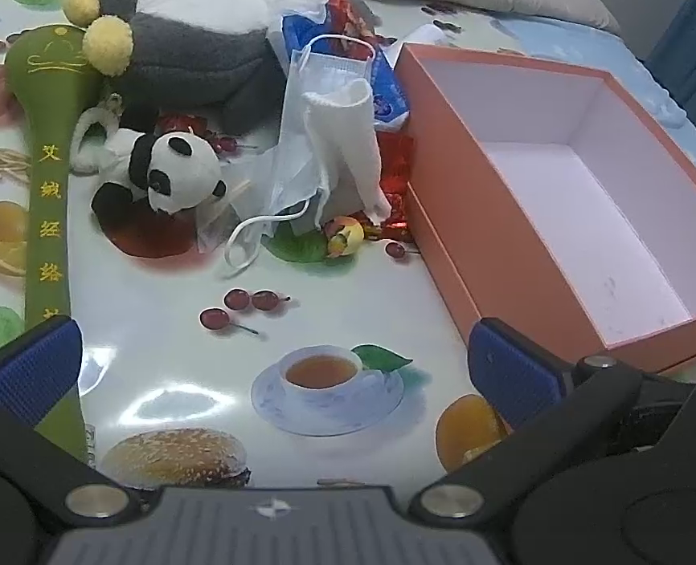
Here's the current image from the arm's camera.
Q1. Can you tell how far pixel (x=464, y=215) is from the camera? Give it in mm. Digits only.
A1. 476

Q2. If you stretched a string from pixel (x=653, y=139) straight to pixel (x=342, y=481), how long would it be? Give it in mm. Digits only.
A2. 508

Q3. Checking: how far is pixel (x=56, y=175) from my camera right now? Give it in mm. Digits only.
A3. 414

